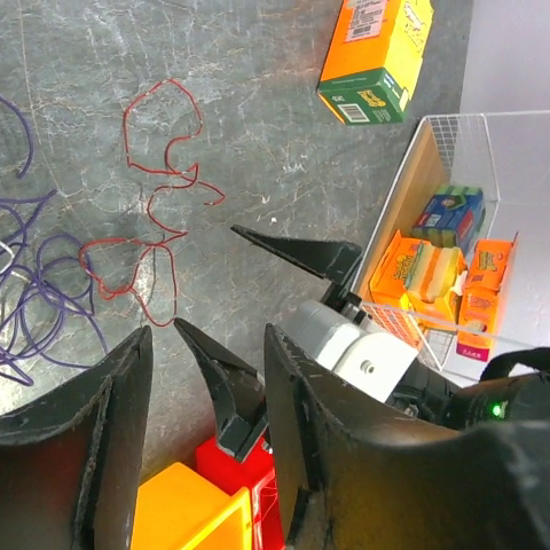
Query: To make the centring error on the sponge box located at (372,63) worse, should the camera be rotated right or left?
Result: left
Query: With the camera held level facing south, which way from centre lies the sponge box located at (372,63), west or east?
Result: west
